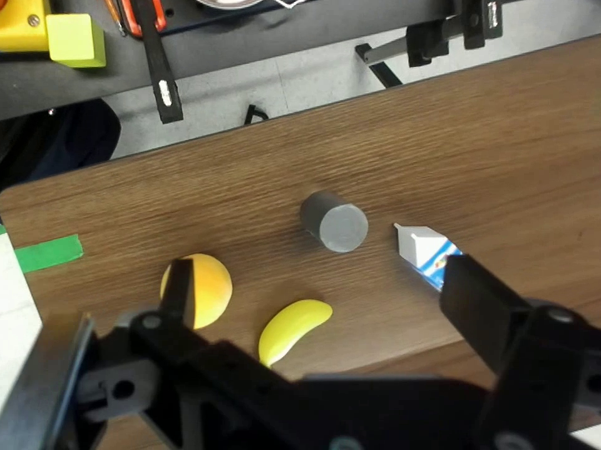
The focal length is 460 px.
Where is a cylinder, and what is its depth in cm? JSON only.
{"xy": [336, 222], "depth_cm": 39.7}
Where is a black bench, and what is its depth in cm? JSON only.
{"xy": [245, 44], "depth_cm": 39.7}
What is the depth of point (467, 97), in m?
0.44
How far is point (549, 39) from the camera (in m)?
1.19
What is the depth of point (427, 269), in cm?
44.2
